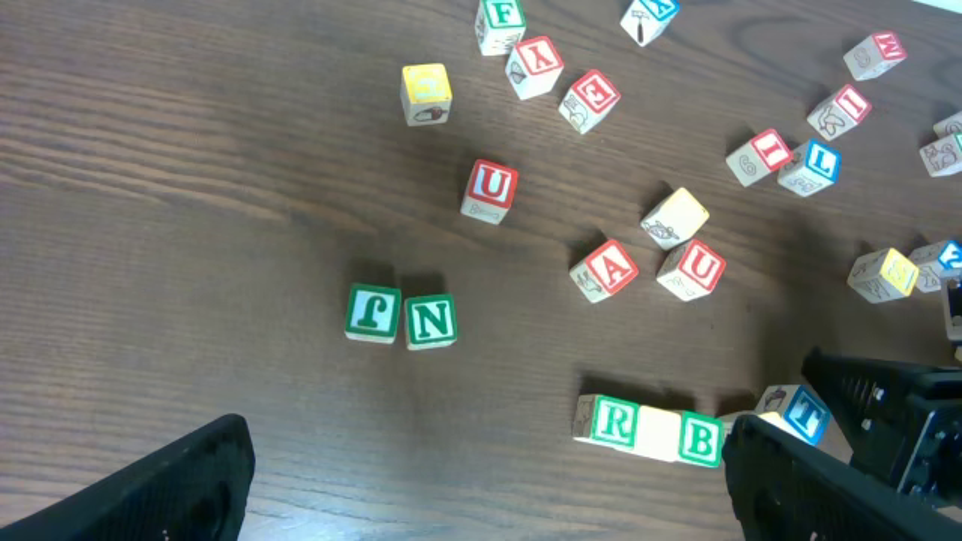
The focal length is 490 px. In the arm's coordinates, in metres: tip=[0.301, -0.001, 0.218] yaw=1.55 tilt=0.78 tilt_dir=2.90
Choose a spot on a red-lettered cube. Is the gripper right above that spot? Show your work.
Red-lettered cube: pixel (492, 182)
Spot straight below the gripper: (402, 427)
Gap right in the picture ≈ 0.048 m
Gap up in the picture ≈ 0.158 m
Picture right, in the arm's axes = (cos(yaw), sin(yaw)) = (cos(1.55), sin(1.55)) = (0.021, 1.000)
Picture up, in the arm's axes = (-sin(yaw), cos(yaw)) = (-1.000, 0.021)
Move = gap right × picture right + gap up × picture up = 0.048 × (0.021, 1.000) + 0.158 × (-1.000, 0.021) = (-0.157, 0.051) m
Target = tip + move = (0.301, -0.001) + (-0.157, 0.051) = (0.144, 0.050) m
Length of the move = √((-0.157)² + 0.051²) = 0.165 m
Lined up (within 0.02 m)? 0.165 ≥ 0.02, so no
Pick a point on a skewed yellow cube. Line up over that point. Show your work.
Skewed yellow cube: pixel (426, 87)
Spot straight below the gripper: (402, 427)
Gap right in the picture ≈ 0.000 m
Gap up in the picture ≈ 0.225 m
Picture right, in the arm's axes = (cos(yaw), sin(yaw)) = (cos(1.55), sin(1.55)) = (0.021, 1.000)
Picture up, in the arm's axes = (-sin(yaw), cos(yaw)) = (-1.000, 0.021)
Move = gap right × picture right + gap up × picture up = 0.000 × (0.021, 1.000) + 0.225 × (-1.000, 0.021) = (-0.225, 0.005) m
Target = tip + move = (0.301, -0.001) + (-0.225, 0.005) = (0.076, 0.004) m
Length of the move = √((-0.225)² + 0.005²) = 0.225 m
Lined up already (within 0.02 m)? 0.225 ≥ 0.02, so no
